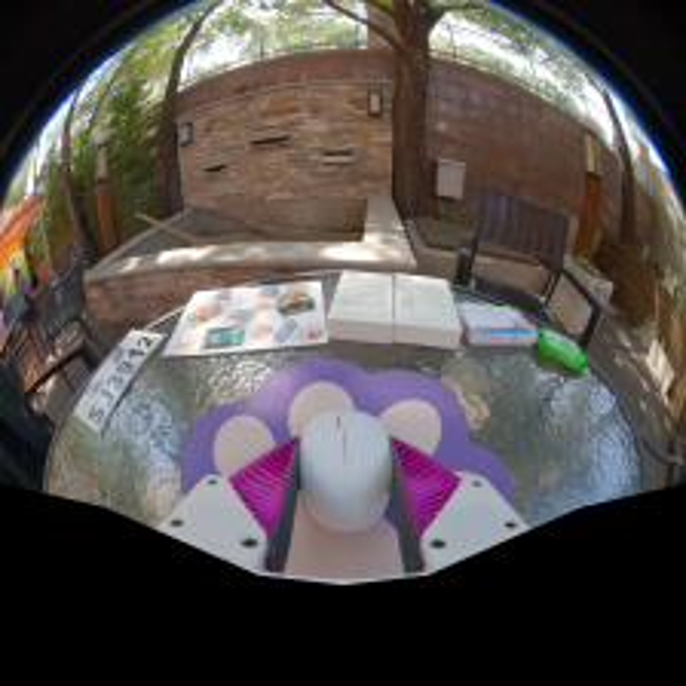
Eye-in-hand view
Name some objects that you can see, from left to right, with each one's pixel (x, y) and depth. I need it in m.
tree: [173, 203], 2.612 m
sticker sheet: [225, 320], 0.333 m
white box: [359, 307], 0.303 m
white box: [427, 313], 0.295 m
grey electrical box: [451, 176], 2.307 m
white box: [485, 326], 0.294 m
black metal chair: [503, 218], 0.940 m
green plastic object: [558, 347], 0.264 m

